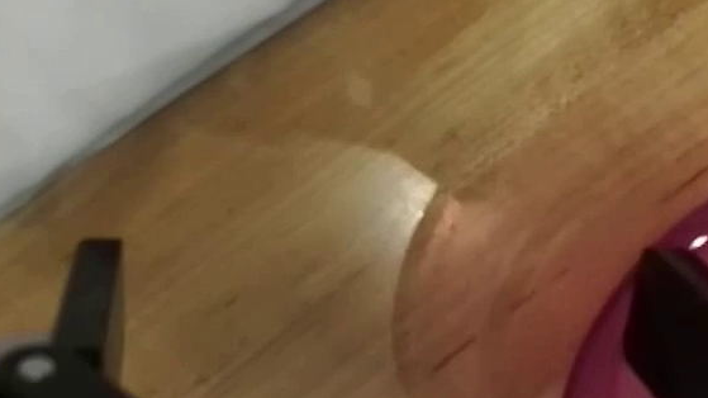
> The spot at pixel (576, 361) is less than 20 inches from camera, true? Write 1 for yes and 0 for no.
1
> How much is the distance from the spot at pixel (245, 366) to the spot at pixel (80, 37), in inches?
3.2 inches
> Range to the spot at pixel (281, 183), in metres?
The camera is 0.191 metres from the spot at pixel (281, 183).
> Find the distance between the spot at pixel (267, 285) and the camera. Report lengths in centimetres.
That's 19.8 centimetres.
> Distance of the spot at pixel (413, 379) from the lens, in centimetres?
The depth is 21.6 centimetres.
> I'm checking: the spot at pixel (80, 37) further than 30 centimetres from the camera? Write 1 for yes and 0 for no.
0
